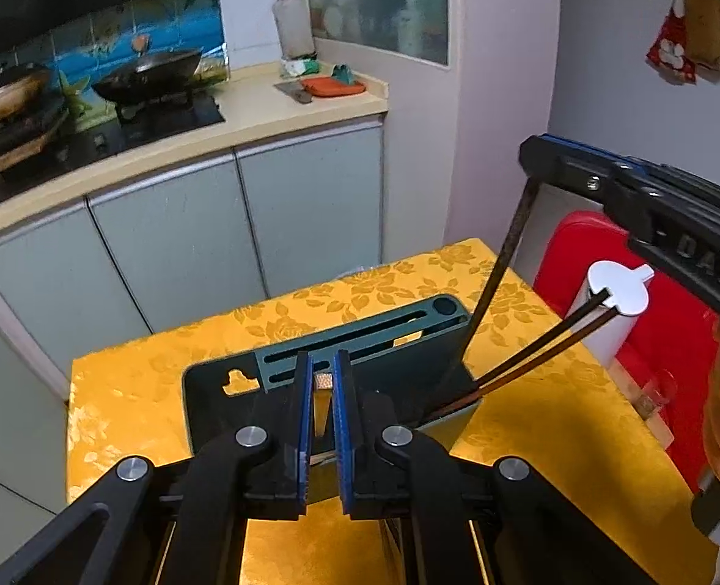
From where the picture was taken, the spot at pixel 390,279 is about 54.5 centimetres away.
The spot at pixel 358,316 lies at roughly 49.6 centimetres from the camera.
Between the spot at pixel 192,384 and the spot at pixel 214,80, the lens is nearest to the spot at pixel 192,384.
